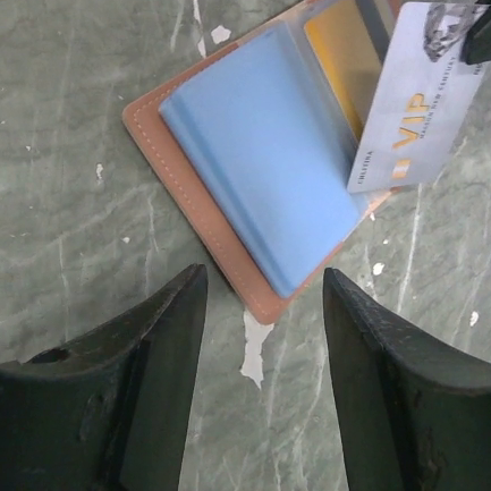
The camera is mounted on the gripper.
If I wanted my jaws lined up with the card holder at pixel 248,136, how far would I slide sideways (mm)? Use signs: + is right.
-10
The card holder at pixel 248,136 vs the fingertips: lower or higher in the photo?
higher
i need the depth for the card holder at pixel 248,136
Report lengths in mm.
178
